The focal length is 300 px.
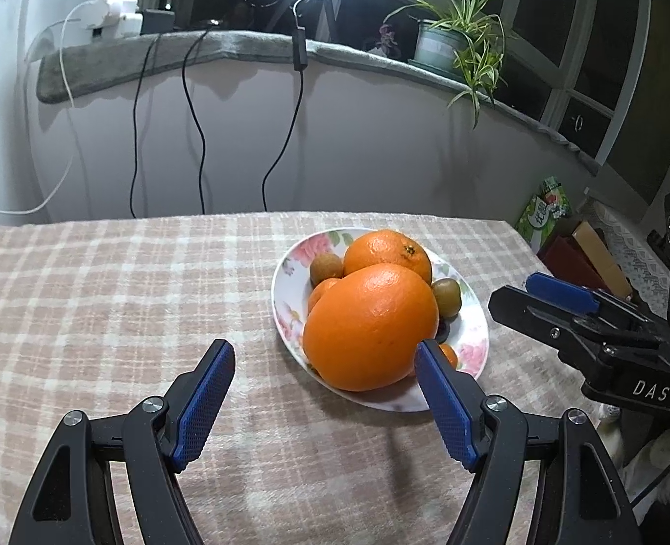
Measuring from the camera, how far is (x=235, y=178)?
465 mm

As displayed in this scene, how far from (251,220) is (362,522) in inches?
11.41

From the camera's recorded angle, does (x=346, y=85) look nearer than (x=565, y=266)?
Yes

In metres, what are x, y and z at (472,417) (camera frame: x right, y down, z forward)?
(0.038, 0.040, 0.070)

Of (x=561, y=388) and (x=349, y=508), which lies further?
(x=561, y=388)

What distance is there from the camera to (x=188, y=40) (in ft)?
0.911

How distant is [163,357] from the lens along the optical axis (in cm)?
17.9

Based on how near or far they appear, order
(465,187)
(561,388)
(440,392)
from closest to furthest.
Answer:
(440,392) < (561,388) < (465,187)

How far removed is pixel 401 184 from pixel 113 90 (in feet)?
1.789

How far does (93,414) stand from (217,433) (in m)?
0.087

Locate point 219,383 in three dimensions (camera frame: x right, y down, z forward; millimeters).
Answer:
(-41, 40, 97)

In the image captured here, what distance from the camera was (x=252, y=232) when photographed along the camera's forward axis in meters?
0.299

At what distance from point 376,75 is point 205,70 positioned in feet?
0.867

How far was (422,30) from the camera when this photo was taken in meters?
0.449

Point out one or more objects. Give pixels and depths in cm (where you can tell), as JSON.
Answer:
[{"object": "potted plant", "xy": [458, 46]}, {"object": "brown longan", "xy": [326, 268], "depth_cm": 22.7}, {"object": "checked tablecloth", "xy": [110, 306], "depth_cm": 19.1}, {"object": "floral plate", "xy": [470, 331], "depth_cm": 23.0}]

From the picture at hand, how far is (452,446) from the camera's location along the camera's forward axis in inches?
2.88

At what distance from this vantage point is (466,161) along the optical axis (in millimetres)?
589

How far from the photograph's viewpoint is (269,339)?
0.214 m
